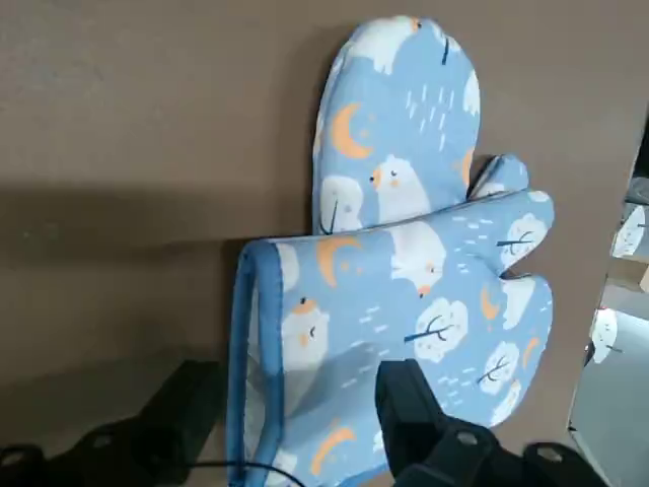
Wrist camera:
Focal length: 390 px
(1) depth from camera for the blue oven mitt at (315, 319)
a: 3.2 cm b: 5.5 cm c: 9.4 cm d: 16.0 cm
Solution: d: 16.0 cm
